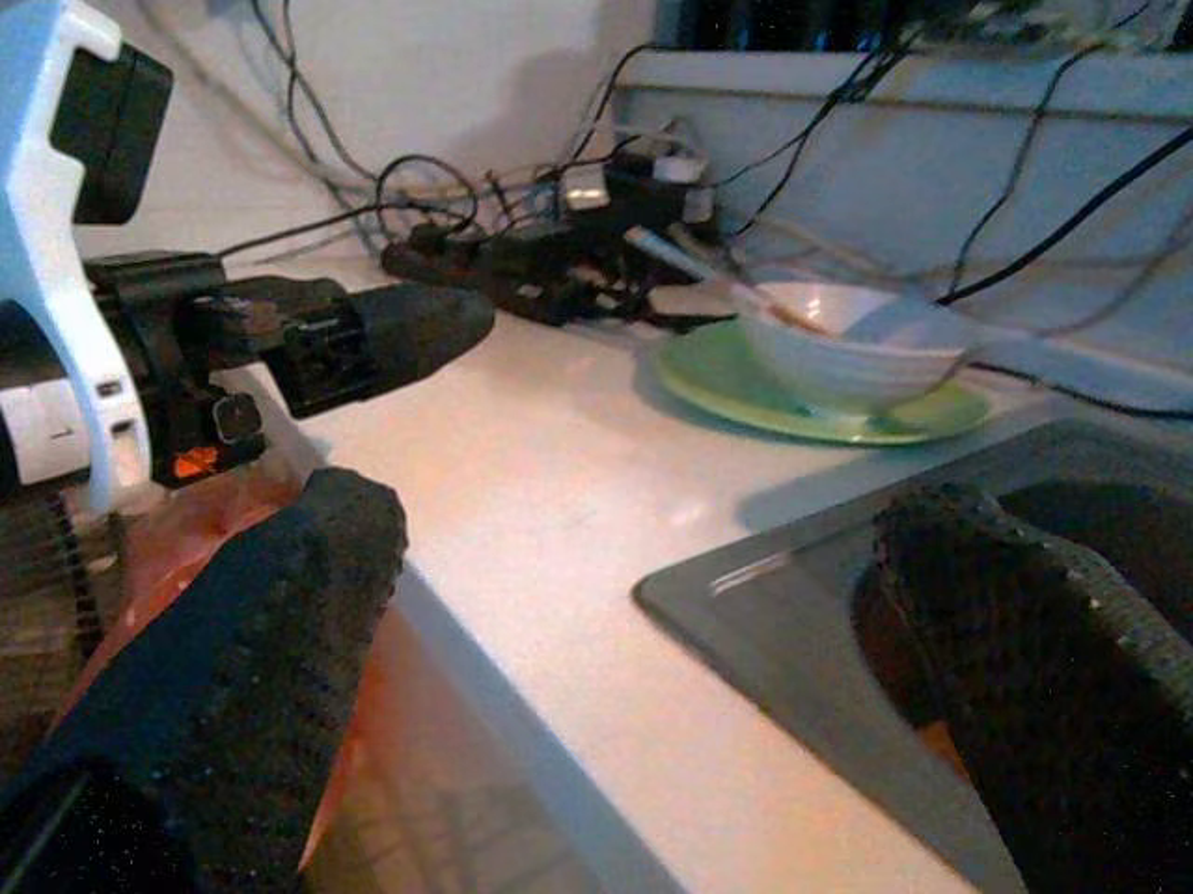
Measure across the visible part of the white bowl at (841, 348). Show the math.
True span ≈ 12.3 cm
Edges: (748, 338), (961, 362)
Span in pixels = √((961 - 748)² + (362 - 338)²) = 214 px
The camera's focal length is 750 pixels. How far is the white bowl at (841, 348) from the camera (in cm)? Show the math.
Depth = focal length × true span / span in pixels = 750 × 12.3 / 214 = 43.1 cm
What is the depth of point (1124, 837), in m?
0.063
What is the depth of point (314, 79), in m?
0.733
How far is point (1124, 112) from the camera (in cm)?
49.7
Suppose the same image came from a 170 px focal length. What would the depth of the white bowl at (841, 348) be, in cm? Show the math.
Depth = focal length × true span / span in pixels = 170 × 12.3 / 214 = 9.8 cm
